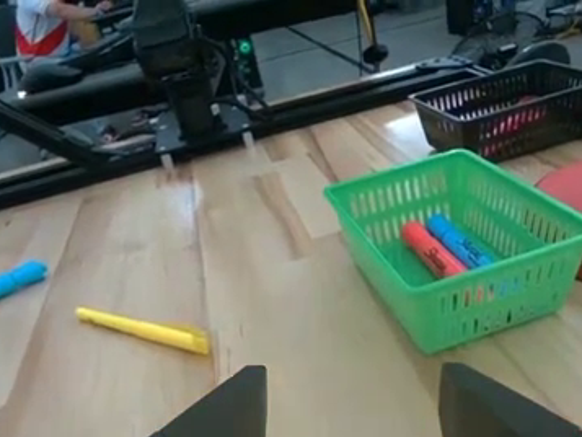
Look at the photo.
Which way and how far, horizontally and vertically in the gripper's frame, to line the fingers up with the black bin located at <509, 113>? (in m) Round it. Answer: 0.17 m to the right, then 0.04 m up
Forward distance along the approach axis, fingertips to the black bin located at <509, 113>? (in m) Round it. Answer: about 0.40 m
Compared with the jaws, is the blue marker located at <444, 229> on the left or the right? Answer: right
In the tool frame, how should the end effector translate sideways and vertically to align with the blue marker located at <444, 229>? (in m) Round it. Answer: 0.09 m to the right, then 0.03 m down
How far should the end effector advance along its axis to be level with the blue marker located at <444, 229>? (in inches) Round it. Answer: about 11 in
